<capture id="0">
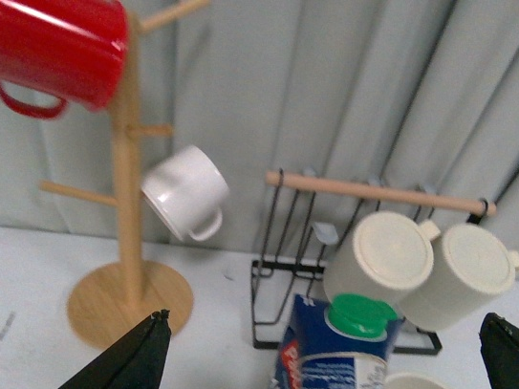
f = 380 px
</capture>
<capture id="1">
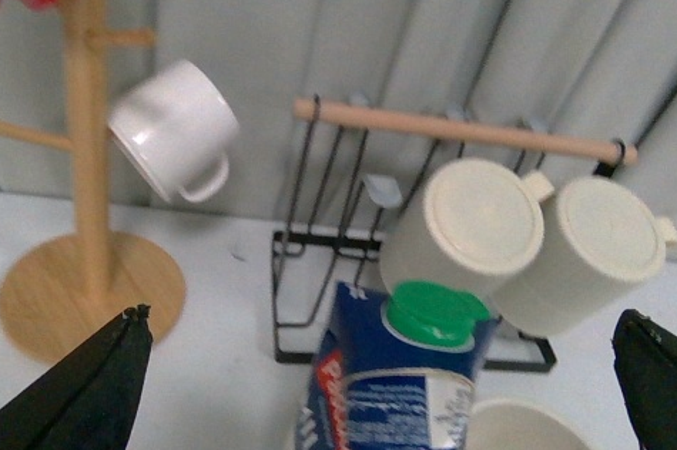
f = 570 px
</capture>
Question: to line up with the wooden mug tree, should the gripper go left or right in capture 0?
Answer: Left

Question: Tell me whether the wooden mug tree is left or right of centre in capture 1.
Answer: Left

